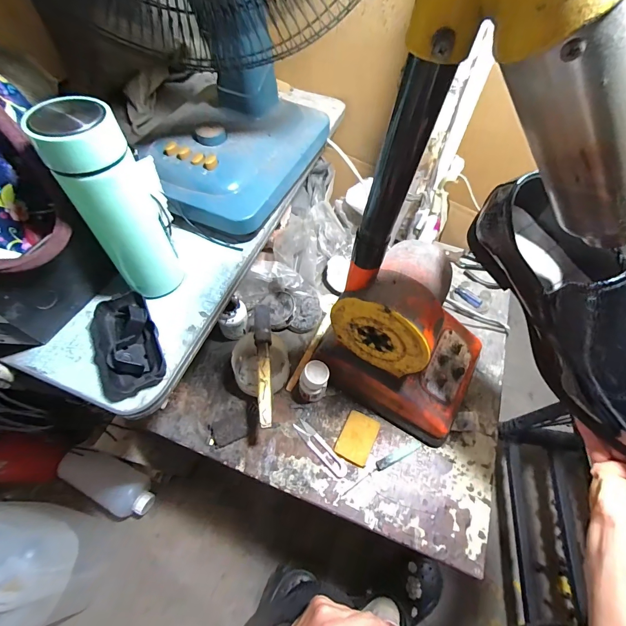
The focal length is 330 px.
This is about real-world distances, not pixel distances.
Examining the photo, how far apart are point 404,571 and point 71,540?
66.8 centimetres

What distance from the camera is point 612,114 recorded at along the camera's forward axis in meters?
0.179

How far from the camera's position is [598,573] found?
10.53 inches

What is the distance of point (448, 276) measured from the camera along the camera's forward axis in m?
0.429

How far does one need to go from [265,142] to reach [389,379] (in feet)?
1.240

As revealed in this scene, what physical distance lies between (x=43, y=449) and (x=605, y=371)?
97.6cm

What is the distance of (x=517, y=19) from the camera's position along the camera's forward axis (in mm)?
161

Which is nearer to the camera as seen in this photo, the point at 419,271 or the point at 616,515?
the point at 616,515

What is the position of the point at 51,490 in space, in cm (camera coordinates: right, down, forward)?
(-62.4, 42.3, 77.6)

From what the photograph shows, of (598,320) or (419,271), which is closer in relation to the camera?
(598,320)

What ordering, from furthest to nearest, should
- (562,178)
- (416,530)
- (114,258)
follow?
(416,530), (114,258), (562,178)

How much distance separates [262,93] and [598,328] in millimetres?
492

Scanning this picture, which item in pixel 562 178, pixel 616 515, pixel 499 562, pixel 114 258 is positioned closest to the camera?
pixel 562 178

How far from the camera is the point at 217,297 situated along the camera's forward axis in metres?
0.396

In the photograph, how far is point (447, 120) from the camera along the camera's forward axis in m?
0.496

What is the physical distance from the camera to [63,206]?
0.955 ft

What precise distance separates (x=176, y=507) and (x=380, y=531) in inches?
22.85

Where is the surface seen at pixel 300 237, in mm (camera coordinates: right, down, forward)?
(-22, -139, 596)

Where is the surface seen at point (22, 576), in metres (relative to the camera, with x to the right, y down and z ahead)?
(-0.433, 0.392, 0.485)

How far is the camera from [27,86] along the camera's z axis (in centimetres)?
37.2

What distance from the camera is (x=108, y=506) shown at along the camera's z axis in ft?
2.280

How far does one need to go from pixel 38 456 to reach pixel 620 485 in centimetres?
97.7

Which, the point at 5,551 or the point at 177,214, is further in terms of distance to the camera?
the point at 5,551
